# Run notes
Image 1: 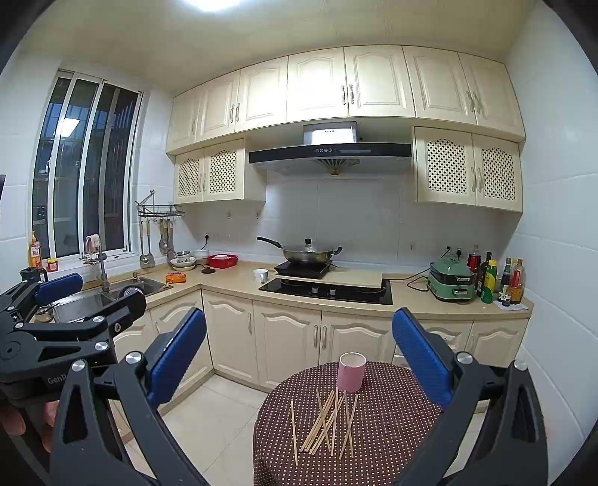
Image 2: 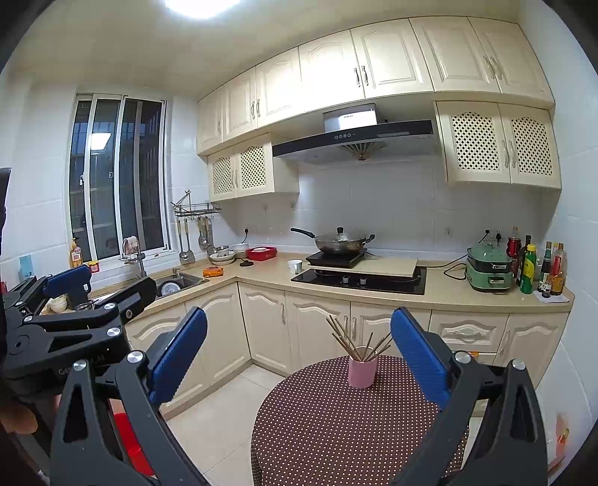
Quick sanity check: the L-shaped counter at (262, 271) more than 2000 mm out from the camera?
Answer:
no
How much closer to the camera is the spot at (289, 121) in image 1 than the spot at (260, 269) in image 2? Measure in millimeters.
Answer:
428 mm
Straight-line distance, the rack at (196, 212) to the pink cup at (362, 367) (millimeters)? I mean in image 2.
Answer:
about 1705 mm
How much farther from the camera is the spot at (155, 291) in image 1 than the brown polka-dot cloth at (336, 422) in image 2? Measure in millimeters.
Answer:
664 mm
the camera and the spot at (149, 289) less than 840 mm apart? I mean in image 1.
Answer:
no
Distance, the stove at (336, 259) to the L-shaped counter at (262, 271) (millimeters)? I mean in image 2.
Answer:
about 559 mm
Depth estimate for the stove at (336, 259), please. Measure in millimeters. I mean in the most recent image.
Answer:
about 1256 mm
